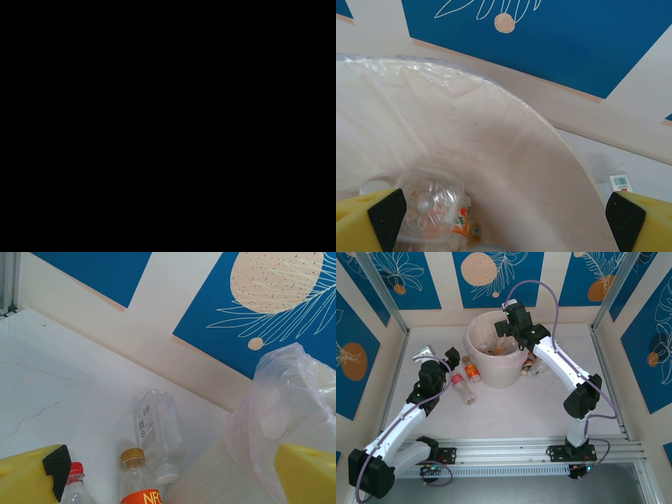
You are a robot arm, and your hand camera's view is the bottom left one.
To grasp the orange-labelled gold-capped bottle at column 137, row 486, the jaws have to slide left.
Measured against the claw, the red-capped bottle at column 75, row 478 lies left.
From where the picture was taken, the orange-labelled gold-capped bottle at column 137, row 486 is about 0.296 meters away.
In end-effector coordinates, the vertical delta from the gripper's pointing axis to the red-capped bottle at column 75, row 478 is 0.161 meters down.
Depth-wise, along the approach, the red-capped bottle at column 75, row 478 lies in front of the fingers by 0.114 meters.
